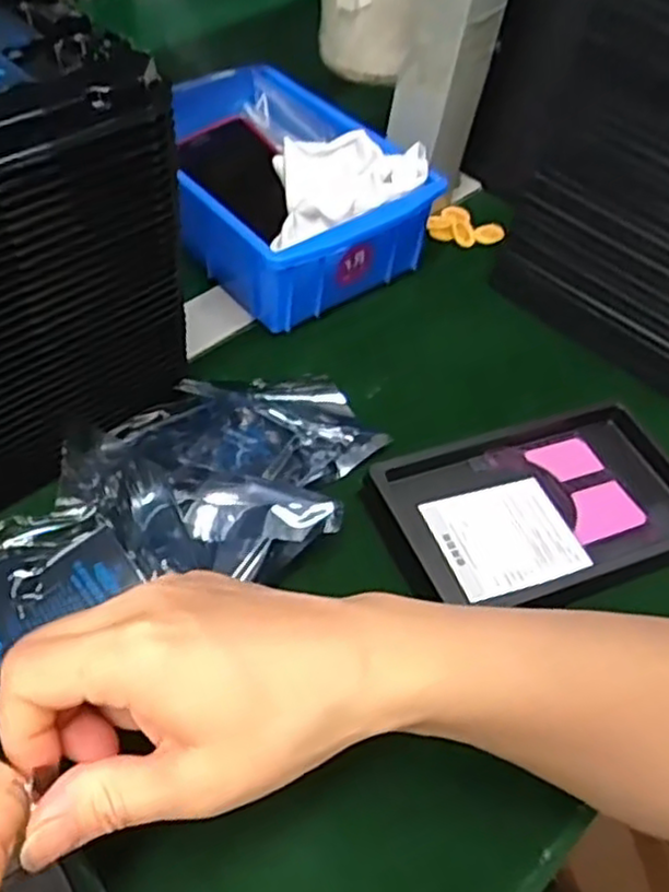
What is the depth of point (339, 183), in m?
0.463
